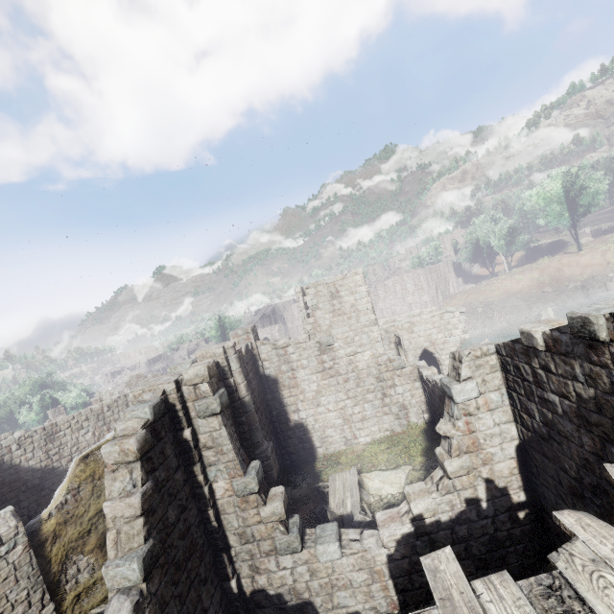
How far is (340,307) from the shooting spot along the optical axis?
2220 cm

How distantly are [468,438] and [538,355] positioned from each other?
3136 millimetres

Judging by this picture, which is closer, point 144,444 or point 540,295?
point 144,444

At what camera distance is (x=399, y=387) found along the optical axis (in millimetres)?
17500

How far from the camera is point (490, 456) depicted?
8.24m

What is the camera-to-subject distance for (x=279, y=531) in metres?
8.55

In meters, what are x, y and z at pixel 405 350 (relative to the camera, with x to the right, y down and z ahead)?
(7.29, 3.23, 22.75)

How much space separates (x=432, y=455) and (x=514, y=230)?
161 ft

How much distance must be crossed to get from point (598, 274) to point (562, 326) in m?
48.2

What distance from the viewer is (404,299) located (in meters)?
48.9

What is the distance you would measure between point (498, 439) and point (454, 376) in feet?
6.43

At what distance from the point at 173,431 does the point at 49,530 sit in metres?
8.55

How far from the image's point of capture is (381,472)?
45.6 feet

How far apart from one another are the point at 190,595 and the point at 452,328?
67.3ft

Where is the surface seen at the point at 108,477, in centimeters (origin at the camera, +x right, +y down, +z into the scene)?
(-412, 354, 639)

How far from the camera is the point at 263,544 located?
8.59 metres

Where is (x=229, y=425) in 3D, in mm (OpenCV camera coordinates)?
(-2274, 3489, 9039)

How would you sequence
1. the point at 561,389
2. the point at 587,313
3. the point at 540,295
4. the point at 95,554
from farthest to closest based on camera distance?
the point at 540,295 → the point at 95,554 → the point at 561,389 → the point at 587,313

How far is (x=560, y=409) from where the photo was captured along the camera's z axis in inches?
245

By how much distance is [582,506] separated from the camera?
6.40 m

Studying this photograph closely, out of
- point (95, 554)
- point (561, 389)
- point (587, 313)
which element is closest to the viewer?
point (587, 313)

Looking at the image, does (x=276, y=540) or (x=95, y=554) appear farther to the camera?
(x=95, y=554)

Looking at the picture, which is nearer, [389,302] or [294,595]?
[294,595]
